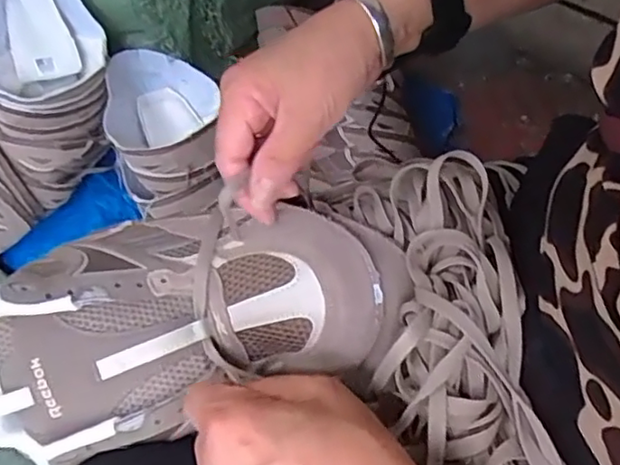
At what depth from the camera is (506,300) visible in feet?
1.06

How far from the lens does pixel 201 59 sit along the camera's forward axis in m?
0.92

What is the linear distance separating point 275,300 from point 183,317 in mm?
53

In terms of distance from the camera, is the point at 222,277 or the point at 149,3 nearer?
the point at 222,277

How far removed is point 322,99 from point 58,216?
747 mm

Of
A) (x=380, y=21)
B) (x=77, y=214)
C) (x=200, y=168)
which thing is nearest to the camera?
(x=380, y=21)

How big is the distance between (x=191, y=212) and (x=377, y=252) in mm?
481

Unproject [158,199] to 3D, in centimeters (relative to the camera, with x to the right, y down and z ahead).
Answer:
(-20.1, -4.5, 79.1)

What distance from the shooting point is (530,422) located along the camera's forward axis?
11.52 inches

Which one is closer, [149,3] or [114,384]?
[114,384]

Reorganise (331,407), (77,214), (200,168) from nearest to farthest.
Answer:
(331,407), (200,168), (77,214)

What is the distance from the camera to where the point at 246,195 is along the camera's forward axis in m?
0.33

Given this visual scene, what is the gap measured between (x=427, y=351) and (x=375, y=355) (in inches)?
1.71

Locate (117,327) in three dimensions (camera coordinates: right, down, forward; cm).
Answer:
(-10.5, 5.1, 33.1)

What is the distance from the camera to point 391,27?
1.044 ft

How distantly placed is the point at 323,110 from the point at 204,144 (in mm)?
470

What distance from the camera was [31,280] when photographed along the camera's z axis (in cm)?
34.6

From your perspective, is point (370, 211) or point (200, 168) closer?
point (370, 211)

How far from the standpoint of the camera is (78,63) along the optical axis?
87.0cm

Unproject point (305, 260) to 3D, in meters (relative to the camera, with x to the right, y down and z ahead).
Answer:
(-0.002, 0.014, 0.324)

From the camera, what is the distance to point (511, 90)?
39.24 inches

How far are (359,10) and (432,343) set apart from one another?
0.18 metres

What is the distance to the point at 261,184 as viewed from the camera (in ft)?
1.08
